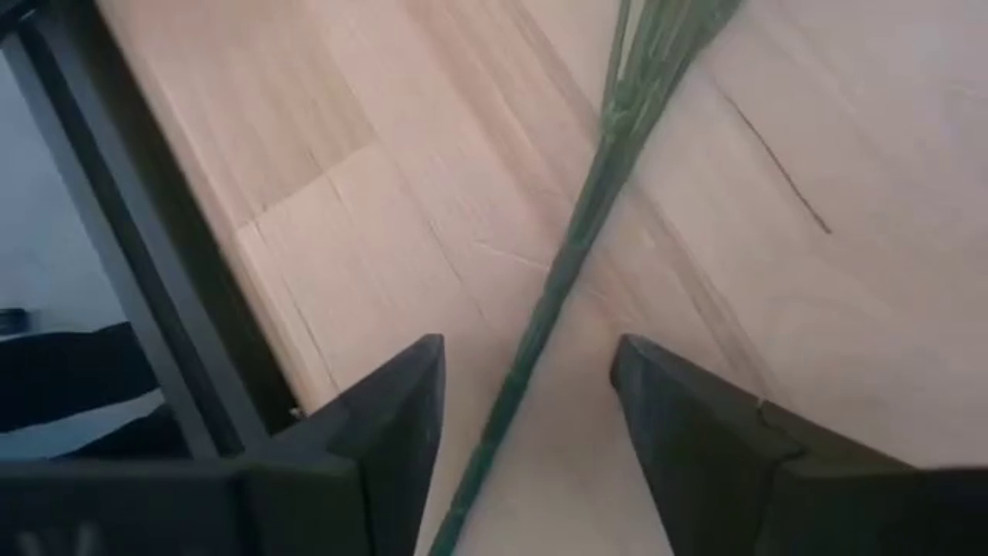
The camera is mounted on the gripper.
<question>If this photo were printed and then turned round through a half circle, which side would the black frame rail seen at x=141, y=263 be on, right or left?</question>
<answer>Right.</answer>
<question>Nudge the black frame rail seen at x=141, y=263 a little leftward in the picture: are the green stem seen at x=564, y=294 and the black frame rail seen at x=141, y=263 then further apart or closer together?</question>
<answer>Further apart.</answer>
